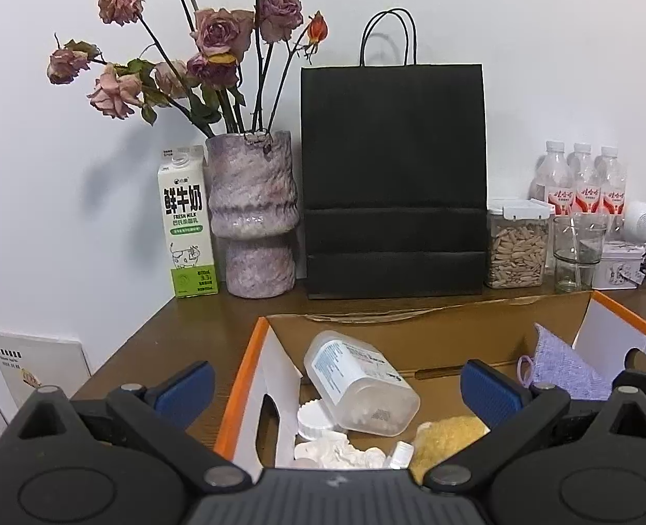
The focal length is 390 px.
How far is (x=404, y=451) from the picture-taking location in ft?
0.658

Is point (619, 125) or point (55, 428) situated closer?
point (55, 428)

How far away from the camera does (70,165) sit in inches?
26.62

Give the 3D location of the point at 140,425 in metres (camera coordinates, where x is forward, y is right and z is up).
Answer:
(0.074, -0.041, -0.036)

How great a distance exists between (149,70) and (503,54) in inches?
22.84

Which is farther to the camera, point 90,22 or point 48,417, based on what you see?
point 90,22

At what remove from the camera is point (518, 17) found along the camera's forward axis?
52.2 centimetres

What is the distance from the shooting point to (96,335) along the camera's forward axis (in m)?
0.785

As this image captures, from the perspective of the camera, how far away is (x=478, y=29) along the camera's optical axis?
54.0 cm

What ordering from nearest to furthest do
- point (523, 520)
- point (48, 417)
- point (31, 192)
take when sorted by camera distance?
1. point (523, 520)
2. point (48, 417)
3. point (31, 192)

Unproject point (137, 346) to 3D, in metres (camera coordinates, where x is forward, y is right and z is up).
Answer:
(0.449, -0.239, -0.107)

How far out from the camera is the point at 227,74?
0.430 metres

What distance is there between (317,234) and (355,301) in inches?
4.35

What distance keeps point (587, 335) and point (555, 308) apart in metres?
0.052

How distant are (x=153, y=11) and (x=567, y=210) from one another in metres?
0.835

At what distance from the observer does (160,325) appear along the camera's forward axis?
50.7cm

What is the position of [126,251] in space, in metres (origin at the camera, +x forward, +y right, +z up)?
(0.717, -0.400, 0.023)

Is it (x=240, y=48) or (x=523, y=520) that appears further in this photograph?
(x=240, y=48)

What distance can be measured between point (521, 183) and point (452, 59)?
0.248m

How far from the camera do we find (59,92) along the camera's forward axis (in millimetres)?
632

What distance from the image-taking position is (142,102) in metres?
0.452

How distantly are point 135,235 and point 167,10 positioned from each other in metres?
0.448

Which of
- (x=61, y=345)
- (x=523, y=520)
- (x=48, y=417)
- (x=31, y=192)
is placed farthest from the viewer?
(x=61, y=345)
